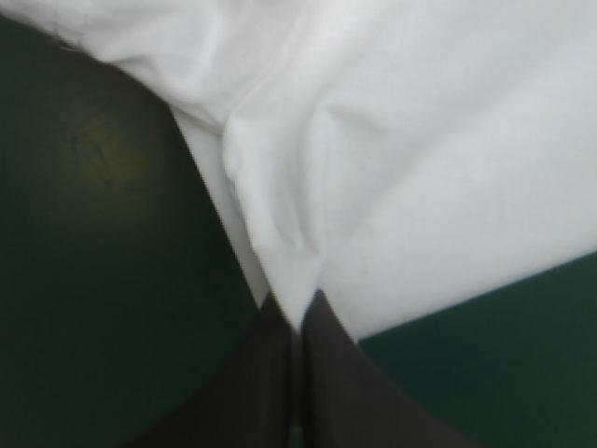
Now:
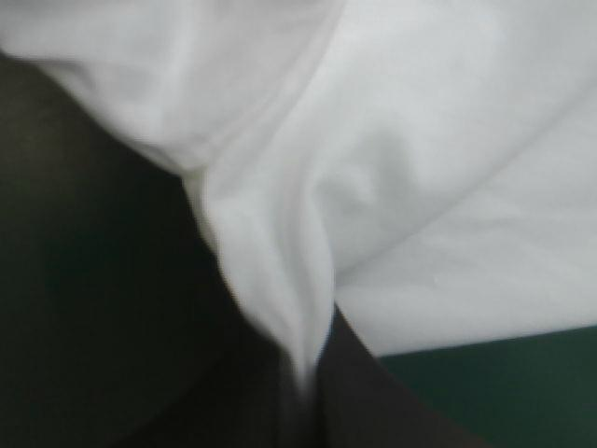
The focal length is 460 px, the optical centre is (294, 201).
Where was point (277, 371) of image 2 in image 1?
on the gripper
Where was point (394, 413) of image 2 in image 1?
on the gripper
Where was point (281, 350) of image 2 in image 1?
on the gripper
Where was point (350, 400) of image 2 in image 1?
on the gripper
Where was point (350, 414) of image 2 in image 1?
on the gripper
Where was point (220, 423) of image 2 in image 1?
on the gripper
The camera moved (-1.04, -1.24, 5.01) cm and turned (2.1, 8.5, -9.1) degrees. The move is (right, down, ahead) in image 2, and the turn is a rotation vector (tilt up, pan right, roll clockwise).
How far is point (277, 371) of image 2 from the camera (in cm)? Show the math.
Match in image 1: it moves with the camera, so can't triangulate
Depth by eye ≈ 8.1 cm
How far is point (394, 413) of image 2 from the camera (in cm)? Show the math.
Match in image 1: it moves with the camera, so can't triangulate
Depth by eye ≈ 6.6 cm
